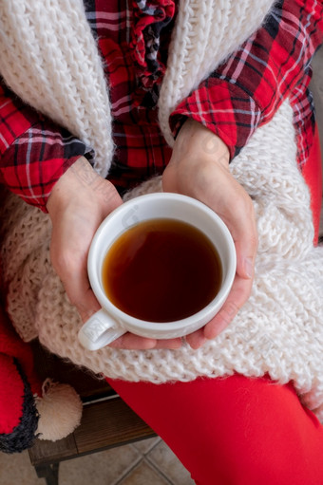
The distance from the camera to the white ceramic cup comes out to 0.547 metres.
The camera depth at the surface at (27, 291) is 0.654 metres.
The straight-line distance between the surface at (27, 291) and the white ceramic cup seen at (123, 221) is 0.153 metres.
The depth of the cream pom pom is 0.705 metres.
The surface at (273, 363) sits 0.590 metres from the camera.
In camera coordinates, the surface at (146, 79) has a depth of 0.610 metres.
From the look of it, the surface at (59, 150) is 0.606 metres from the camera.
